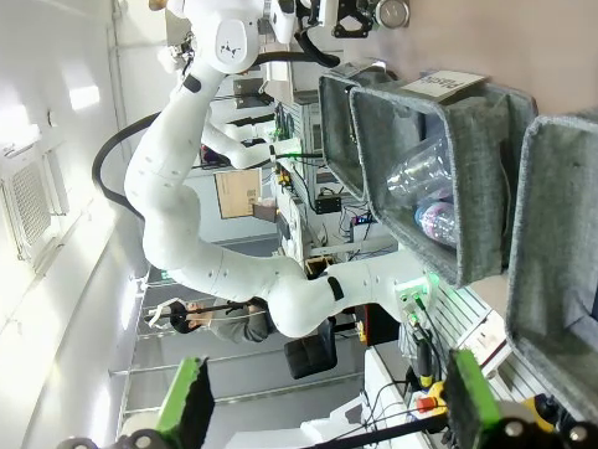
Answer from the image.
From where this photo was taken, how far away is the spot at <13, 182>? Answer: 2.46 meters
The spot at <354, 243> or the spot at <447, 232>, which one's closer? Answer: the spot at <447, 232>
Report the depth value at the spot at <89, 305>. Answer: 3.50 meters
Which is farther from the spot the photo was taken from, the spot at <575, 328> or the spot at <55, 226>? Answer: the spot at <55, 226>
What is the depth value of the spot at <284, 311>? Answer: 0.96 meters
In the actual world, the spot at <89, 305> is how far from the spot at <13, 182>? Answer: 1.41 meters
